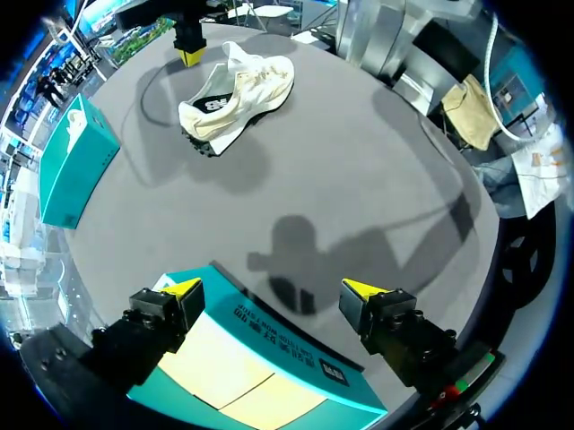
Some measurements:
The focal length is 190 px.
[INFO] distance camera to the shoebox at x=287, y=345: 21 centimetres
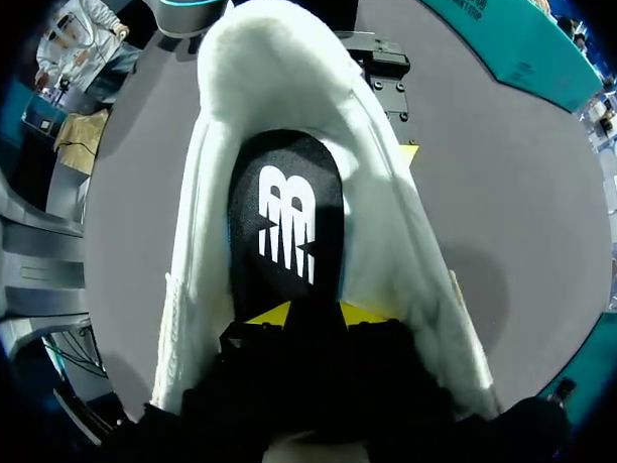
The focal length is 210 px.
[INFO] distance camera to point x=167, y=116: 18 centimetres
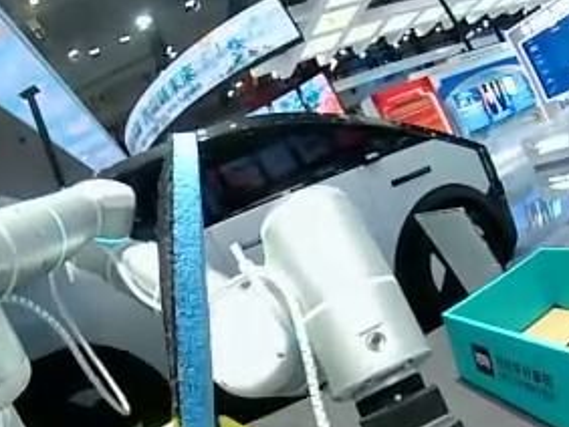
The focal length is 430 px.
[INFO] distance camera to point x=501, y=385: 59 centimetres
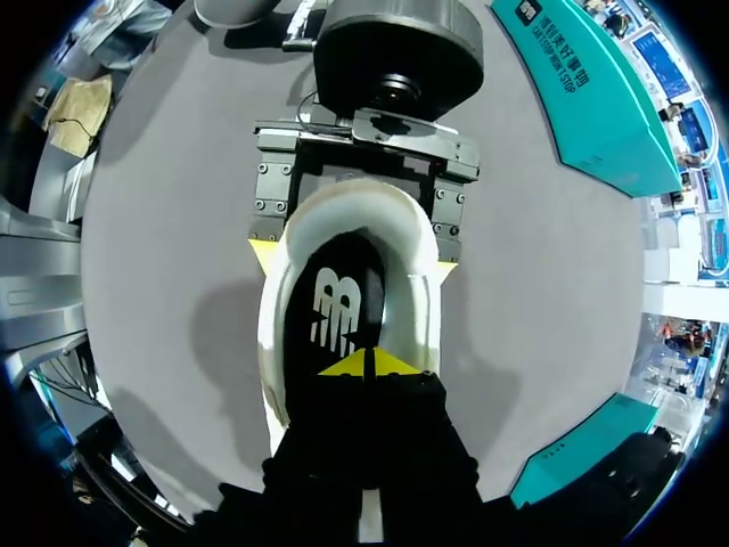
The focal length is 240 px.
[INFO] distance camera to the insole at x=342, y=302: 14 centimetres
